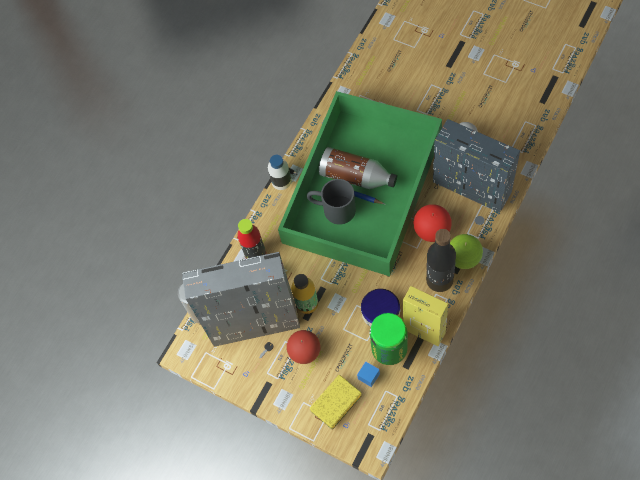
> Give the depth of the sponge at [335, 401] relative to the camera. Answer in meters. Reply in plain English.
It's 1.99m away.
> Could you estimate how far the can at [379, 304] is from the camera, in meters? Reply in plain English.
Roughly 2.06m.
> what is distance of the bottle at [355, 169] to the camera
Answer in meters. Reply in plain English.
2.16m from the camera.
> From the camera, how far is the point at [438, 146], in meters? Reply in plain English.
2.05m or so.
> How far from the camera would you say the point at [546, 14] is, in meters? Reply in plain English.
Maybe 2.38m.
> How far back from the lens is the point at [417, 216], in meters? Reply in plain English.
It's about 2.10m away.
> How far away from the viewer does the point at [601, 132] sit, in meters? Reply in plain English.
It's roughly 3.23m from the lens.
